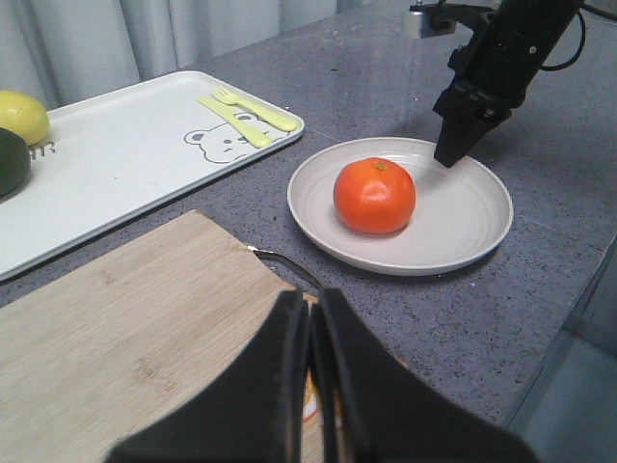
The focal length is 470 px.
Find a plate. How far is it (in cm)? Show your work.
Pixel: (461, 219)
Edge pixels: (288, 199), (512, 213)
Apparent size = √((512 - 288)² + (213 - 199)²) = 224 px
Physical size ≈ 19.2 cm
Distance from the camera = focal length · physical size / apparent size = 470 · 19.2 / 224 = 40.3 cm
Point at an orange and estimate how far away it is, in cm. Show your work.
Pixel: (373, 188)
Edge pixels: (334, 195), (415, 195)
Apparent size = 415 - 334 = 81 px
Physical size ≈ 7.1 cm
Distance from the camera = focal length · physical size / apparent size = 470 · 7.1 / 81 = 41.2 cm
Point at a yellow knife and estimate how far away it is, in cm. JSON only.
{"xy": [257, 139], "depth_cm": 54.9}
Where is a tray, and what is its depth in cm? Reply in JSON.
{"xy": [129, 149], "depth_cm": 54.6}
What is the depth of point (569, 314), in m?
0.35
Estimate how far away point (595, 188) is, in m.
0.47
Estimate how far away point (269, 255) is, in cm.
40.3
